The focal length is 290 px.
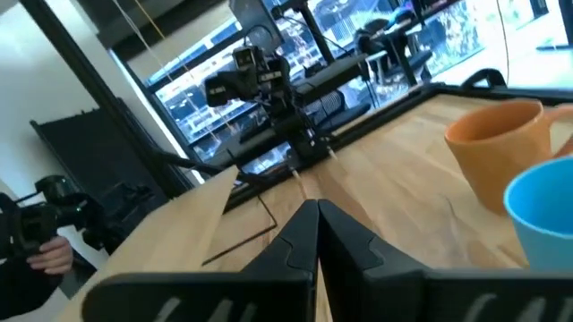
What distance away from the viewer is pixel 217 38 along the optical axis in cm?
366.6

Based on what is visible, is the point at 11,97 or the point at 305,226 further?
the point at 11,97

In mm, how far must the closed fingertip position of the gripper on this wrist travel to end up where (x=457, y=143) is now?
243

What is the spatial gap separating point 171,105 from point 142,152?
11.462ft

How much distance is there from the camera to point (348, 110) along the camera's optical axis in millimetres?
2983

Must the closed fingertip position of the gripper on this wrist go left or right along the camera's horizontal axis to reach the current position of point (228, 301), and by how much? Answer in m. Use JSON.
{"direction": "left", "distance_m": 0.018}

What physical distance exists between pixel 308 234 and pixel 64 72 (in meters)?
4.197

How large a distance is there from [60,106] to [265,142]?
3177mm

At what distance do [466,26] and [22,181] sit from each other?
188.01 inches

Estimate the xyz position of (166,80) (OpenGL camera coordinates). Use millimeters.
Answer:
(-1636, 1081, -3779)

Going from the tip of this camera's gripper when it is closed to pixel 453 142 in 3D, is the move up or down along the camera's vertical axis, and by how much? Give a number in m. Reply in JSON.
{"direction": "up", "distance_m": 0.039}

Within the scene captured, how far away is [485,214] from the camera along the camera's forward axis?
32.3cm

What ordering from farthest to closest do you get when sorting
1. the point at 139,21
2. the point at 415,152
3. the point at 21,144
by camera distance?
the point at 139,21 > the point at 21,144 > the point at 415,152

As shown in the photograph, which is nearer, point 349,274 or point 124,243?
point 349,274

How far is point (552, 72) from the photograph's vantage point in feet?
8.180

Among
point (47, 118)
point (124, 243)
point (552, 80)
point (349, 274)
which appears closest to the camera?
point (349, 274)

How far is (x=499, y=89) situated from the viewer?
54.2cm

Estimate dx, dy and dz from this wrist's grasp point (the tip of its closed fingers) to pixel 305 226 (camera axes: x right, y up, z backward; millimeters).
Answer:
(-7, 1, 29)

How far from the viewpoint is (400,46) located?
2.879m

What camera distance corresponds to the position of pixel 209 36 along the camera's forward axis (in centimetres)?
364.8

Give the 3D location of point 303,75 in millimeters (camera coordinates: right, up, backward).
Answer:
(68, 467, -1556)

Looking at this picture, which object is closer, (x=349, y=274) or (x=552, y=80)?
(x=349, y=274)

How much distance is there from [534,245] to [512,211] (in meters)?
0.023

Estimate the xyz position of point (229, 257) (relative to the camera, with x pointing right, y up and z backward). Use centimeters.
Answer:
(-11.8, -18.1, -55.5)

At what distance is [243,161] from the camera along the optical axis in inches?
45.46

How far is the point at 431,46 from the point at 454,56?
322 millimetres

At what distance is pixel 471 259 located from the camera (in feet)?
0.933
